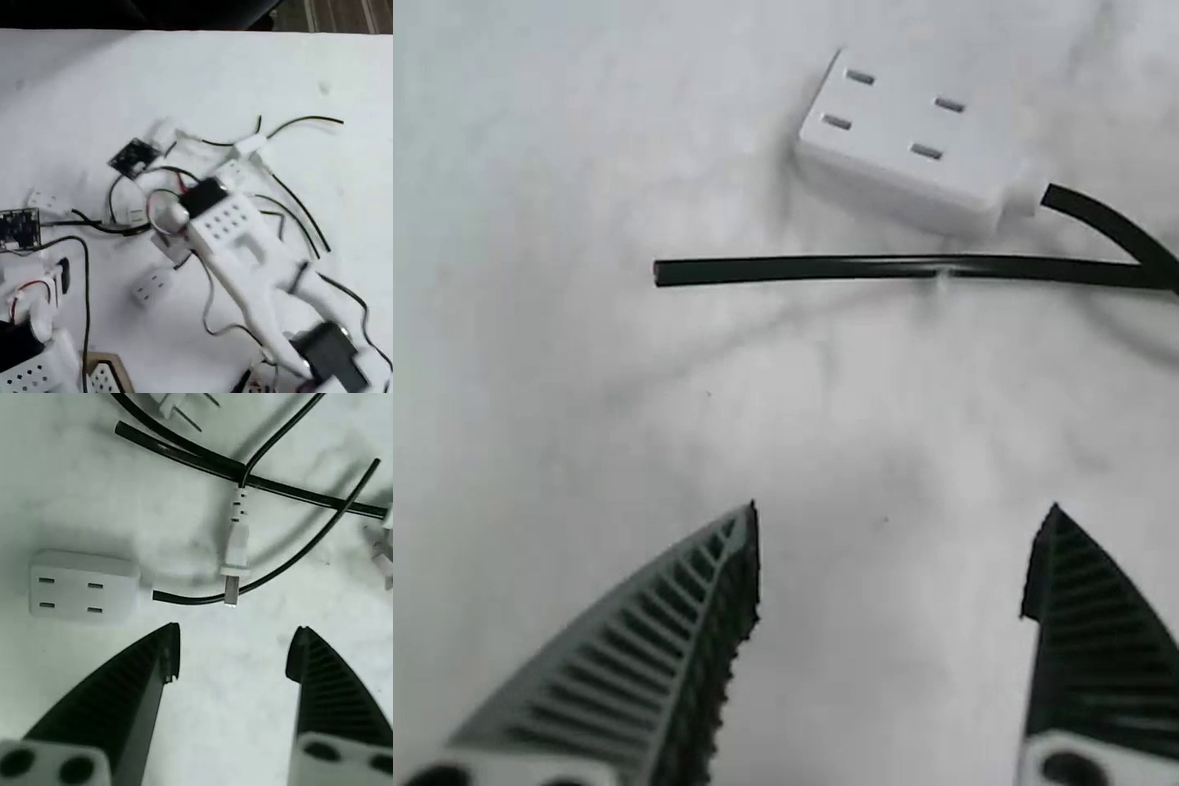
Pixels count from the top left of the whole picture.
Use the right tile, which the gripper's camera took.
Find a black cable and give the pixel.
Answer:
(935, 267)

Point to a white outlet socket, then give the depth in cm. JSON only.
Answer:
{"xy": [910, 141], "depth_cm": 15.7}

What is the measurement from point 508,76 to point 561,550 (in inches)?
5.16

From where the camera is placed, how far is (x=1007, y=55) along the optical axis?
17.7 centimetres

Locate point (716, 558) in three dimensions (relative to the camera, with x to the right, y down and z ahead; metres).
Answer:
(-0.010, 0.025, 0.109)

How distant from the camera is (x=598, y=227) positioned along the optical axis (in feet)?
0.62

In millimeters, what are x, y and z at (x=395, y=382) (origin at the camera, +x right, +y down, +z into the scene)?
(-100, -3, 192)

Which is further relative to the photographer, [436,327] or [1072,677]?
[436,327]

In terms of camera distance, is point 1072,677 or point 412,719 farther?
point 412,719

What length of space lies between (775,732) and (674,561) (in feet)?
0.21

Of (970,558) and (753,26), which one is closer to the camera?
(970,558)

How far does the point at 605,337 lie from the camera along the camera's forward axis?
0.18m

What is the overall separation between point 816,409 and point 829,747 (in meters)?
0.07

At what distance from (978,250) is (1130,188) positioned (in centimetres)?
3.5

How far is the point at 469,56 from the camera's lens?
0.21 m

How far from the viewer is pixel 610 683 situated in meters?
0.09

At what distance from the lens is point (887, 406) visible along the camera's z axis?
16.3cm

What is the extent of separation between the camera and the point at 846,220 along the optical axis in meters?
0.18

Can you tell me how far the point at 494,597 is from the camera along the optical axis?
0.568 ft
